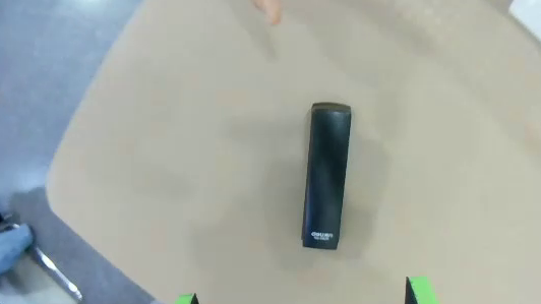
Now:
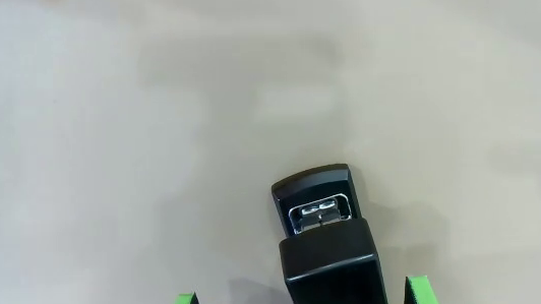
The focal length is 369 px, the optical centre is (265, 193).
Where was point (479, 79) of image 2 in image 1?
[426, 94]
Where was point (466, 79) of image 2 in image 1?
[419, 91]
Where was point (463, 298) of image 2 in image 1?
[390, 213]
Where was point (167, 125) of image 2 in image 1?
[277, 59]
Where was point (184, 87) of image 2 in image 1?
[292, 46]
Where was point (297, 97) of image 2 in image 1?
[339, 69]
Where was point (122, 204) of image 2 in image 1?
[237, 85]
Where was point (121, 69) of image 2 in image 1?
[267, 27]
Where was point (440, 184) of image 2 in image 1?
[392, 136]
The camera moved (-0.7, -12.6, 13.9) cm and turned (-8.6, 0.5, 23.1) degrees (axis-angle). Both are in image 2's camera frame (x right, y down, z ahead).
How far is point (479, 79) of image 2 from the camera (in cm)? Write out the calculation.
In image 1: (426, 94)
Lens distortion: too large to triangulate
Depth by eye ≈ 13.4 cm
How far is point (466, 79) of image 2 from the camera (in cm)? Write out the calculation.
In image 1: (419, 91)
Lens distortion: too large to triangulate
Depth by eye ≈ 13.5 cm
